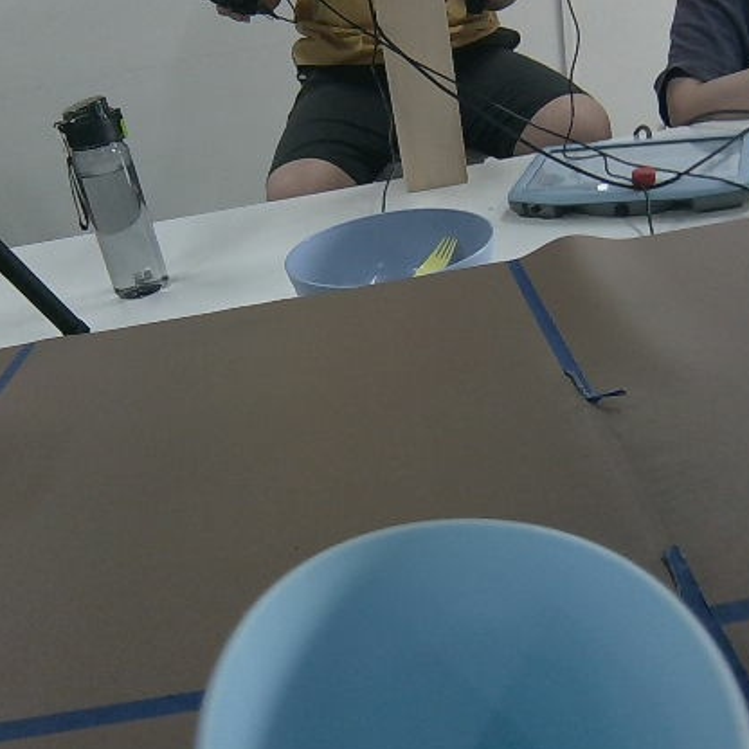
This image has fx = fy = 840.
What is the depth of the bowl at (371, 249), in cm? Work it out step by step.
Physical span: about 19.6 cm
Opposite edges: (284, 266), (491, 226)
Apparent span = sqrt((491 - 284)^2 + (266 - 226)^2) = 211 px
Depth = focal length * physical span / apparent span = 840 * 19.6 / 211 = 78.0 cm
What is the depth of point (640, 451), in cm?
42.6
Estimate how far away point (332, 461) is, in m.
0.463
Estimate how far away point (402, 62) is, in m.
1.165
